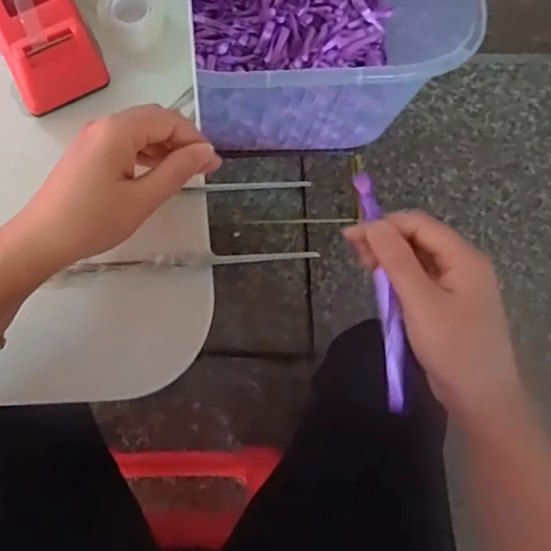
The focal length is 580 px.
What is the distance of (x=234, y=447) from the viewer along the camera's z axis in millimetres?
1076

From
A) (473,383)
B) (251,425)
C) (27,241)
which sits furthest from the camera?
(251,425)

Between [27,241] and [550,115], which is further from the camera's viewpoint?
[550,115]

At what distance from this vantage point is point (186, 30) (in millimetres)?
401

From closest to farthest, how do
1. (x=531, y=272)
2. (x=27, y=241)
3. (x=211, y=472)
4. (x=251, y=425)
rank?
(x=27, y=241), (x=211, y=472), (x=251, y=425), (x=531, y=272)

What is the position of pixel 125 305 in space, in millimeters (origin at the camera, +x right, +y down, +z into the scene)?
(-94, 18, 352)

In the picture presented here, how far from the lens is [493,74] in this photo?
130.3 centimetres

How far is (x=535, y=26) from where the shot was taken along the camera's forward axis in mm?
1350

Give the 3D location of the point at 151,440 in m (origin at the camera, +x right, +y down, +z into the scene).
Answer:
(-0.221, 0.279, 1.028)

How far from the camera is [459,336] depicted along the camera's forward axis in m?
0.345

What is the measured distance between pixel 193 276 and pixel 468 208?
979 mm

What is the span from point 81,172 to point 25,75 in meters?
0.100

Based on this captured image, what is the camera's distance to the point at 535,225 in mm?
1246

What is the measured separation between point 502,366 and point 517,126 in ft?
3.551

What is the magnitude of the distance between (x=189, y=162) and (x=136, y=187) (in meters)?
0.035

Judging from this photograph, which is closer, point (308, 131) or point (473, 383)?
point (473, 383)

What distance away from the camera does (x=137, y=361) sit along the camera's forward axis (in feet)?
1.164

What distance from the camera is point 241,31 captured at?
0.759m

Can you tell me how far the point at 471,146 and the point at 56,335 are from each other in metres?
1.104

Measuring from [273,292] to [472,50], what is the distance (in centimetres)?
61.4

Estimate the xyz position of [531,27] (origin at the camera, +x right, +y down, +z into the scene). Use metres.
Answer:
(0.551, -0.555, 1.346)

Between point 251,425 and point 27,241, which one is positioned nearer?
point 27,241

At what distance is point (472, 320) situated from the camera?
1.131ft
